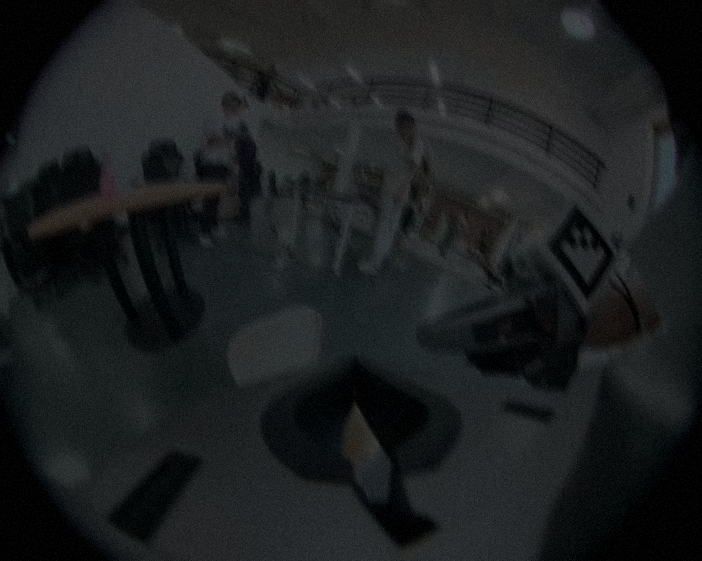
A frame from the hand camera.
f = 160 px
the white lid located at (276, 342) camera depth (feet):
0.9
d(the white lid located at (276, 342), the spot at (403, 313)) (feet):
4.1
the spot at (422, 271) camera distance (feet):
7.9
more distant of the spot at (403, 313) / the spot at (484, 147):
spot at (484, 147)
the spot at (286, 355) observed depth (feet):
1.0
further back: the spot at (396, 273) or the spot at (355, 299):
spot at (396, 273)
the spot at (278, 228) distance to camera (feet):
7.7
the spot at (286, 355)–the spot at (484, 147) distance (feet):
12.0
